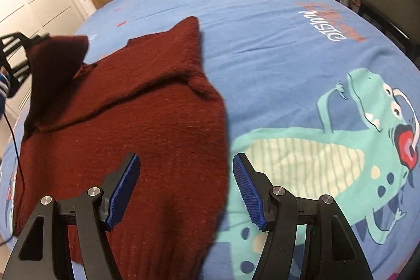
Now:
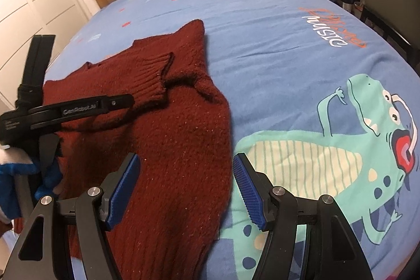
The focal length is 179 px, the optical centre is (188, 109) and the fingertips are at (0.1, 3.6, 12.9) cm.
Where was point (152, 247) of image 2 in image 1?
[147, 251]
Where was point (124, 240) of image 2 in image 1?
[119, 242]
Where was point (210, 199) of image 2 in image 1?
[205, 201]
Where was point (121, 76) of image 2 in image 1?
[115, 75]
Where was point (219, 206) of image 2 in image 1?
[215, 209]
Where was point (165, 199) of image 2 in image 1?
[159, 201]
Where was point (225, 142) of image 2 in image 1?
[220, 141]
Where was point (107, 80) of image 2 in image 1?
[101, 80]
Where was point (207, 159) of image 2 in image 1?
[202, 159]
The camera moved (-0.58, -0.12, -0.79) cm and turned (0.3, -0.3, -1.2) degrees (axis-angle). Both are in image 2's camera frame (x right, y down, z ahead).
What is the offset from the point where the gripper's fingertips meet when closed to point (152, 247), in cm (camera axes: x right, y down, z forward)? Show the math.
In image 1: (147, 251)
Lens distortion: too large to triangulate
Depth by eye: about 13.1 cm
Right of the camera: about -3.5 cm
Down from the camera: about 13.3 cm
Offset = (right, down, depth) - fingertips = (-3.5, 13.3, 13.1) - (0.1, 3.6, 12.9) = (-3.6, 9.7, 0.2) cm
Would closing now pinch that exact spot? no
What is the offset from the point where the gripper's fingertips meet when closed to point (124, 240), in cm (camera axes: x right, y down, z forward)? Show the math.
In image 1: (119, 242)
Lens distortion: too large to triangulate
Depth by eye: about 14.2 cm
Right of the camera: about -6.8 cm
Down from the camera: about 13.8 cm
Offset = (right, down, depth) - fingertips = (-6.8, 13.8, 14.2) - (0.1, 3.6, 12.9) = (-6.9, 10.2, 1.3) cm
Would closing now pinch that exact spot? no
